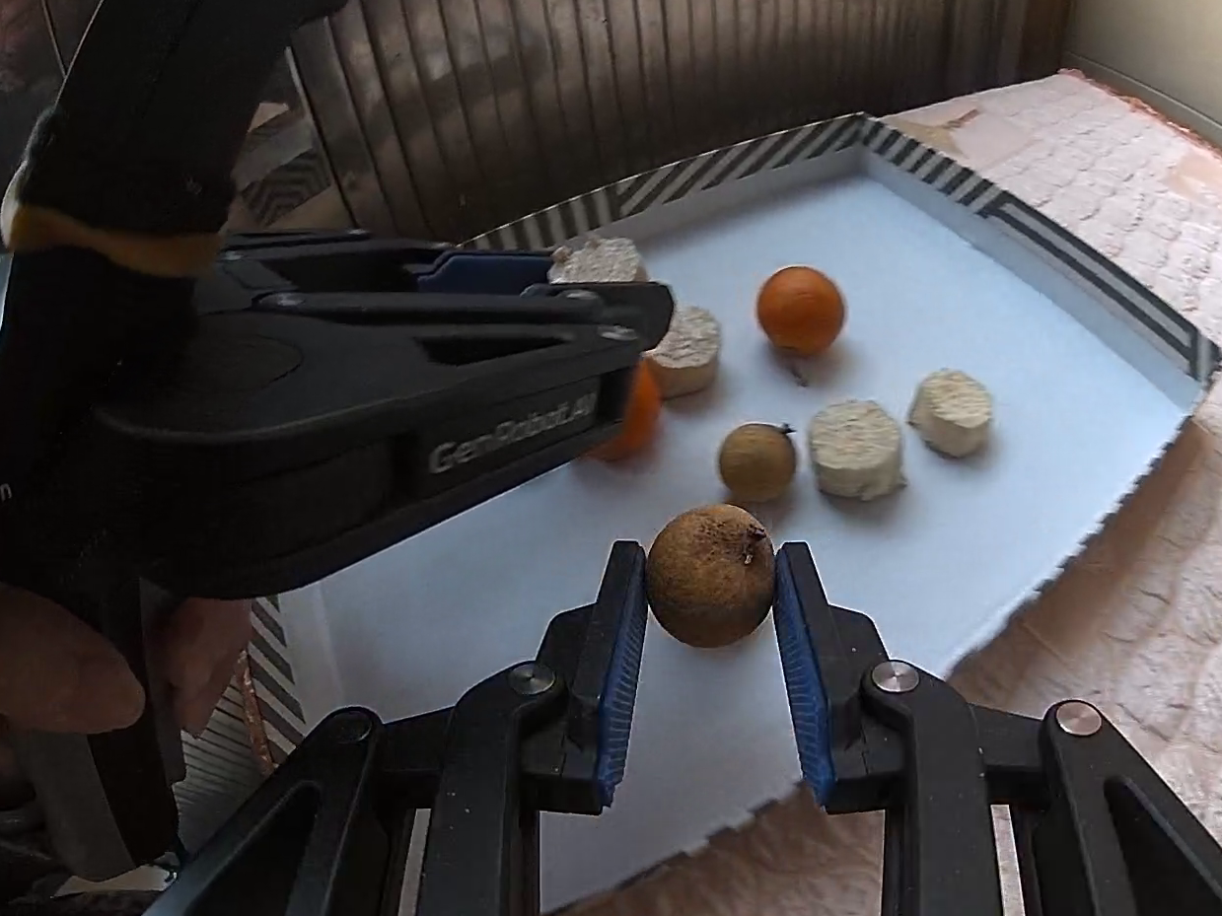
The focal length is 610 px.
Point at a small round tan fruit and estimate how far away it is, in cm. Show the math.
Location: (712, 560)
Endpoints: (710, 506), (710, 647)
Apparent size = 647 - 506 = 141 px
Physical size: about 2.7 cm
Depth = focal length * physical size / apparent size = 610 * 2.7 / 141 = 11.7 cm
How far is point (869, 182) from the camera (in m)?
0.306
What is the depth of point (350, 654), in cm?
15.7
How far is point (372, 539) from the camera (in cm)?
6.2
